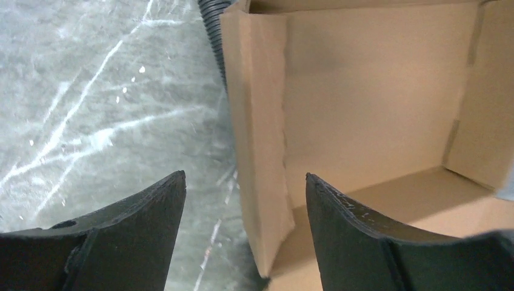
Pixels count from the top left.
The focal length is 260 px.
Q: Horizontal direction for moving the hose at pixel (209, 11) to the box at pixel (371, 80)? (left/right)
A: right
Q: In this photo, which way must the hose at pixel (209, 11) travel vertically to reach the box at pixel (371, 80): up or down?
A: down
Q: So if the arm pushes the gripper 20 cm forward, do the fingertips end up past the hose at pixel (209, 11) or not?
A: yes
